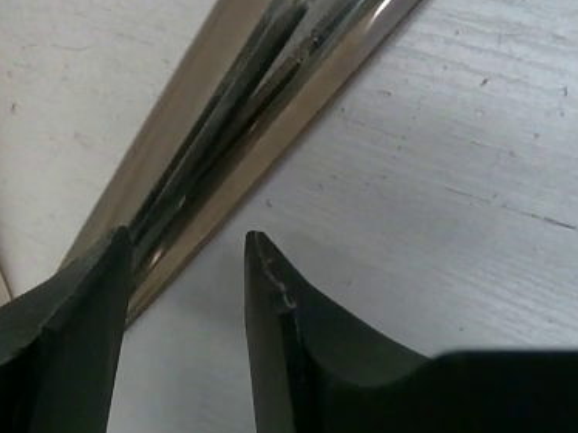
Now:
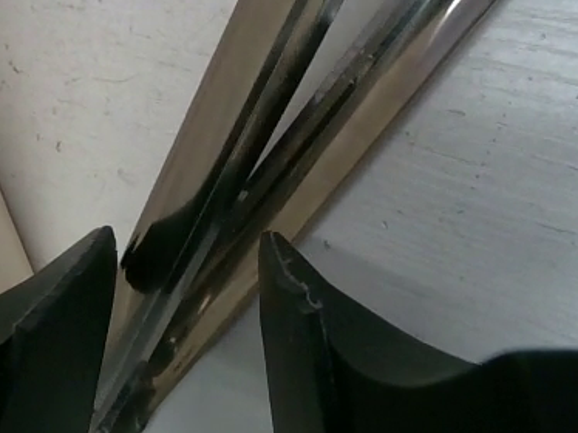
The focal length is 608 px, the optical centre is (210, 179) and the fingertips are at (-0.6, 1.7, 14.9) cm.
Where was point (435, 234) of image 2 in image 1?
[361, 195]
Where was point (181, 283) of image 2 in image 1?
[141, 246]
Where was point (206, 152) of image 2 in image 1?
[178, 127]
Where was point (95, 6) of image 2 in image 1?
out of view
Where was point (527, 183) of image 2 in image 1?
[438, 154]
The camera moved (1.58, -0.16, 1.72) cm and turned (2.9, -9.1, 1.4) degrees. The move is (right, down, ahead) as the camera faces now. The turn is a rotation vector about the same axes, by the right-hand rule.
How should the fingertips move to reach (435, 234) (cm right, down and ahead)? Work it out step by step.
In image 1: (361, 195)
Lens distortion: small
Corrected for the turn = (361, 195) rotated by (-2.9, 9.1, -1.4) degrees = (470, 223)
Parallax in x = 470 - 435 = 35 px
Pixels from centre = 470 - 210 = 260 px
Depth = (focal length * move right - pixels from centre * move ahead) / parallax = (608 * 1.58 - 260 * 1.72) / 35 = (960.64 - 447.2) / 35 = 513.44 / 35 = 14.7 cm
Right of the camera = (x - centre x) * depth / focal length = (435 - 210) * 14.7 / 608 = 5.4 cm
Down from the camera = (y - centre y) * depth / focal length = (234 - 179) * 14.7 / 608 = 1.3 cm
From the fingertips = (right, down, depth) - fingertips = (5.4, 1.3, 14.7) - (-0.6, 1.7, 14.9) = (6.0, -0.4, -0.2) cm
Would the fingertips close on that exact spot? no
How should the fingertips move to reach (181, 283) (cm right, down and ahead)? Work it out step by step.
In image 1: (141, 246)
Lens distortion: small
Corrected for the turn = (141, 246) rotated by (-2.9, 9.1, -1.4) degrees = (240, 277)
Parallax in x = 240 - 181 = 59 px
Pixels from centre = 240 - 210 = 30 px
Depth = (focal length * move right - pixels from centre * move ahead) / parallax = (608 * 1.58 - 30 * 1.72) / 59 = (960.64 - 51.6) / 59 = 909.04 / 59 = 15.4 cm
Right of the camera = (x - centre x) * depth / focal length = (181 - 210) * 15.4 / 608 = -0.7 cm
Down from the camera = (y - centre y) * depth / focal length = (283 - 179) * 15.4 / 608 = 2.6 cm
From the fingertips = (right, down, depth) - fingertips = (-0.7, 2.6, 15.4) - (-0.6, 1.7, 14.9) = (-0.1, 0.9, 0.5) cm
Would the fingertips close on that exact spot? yes
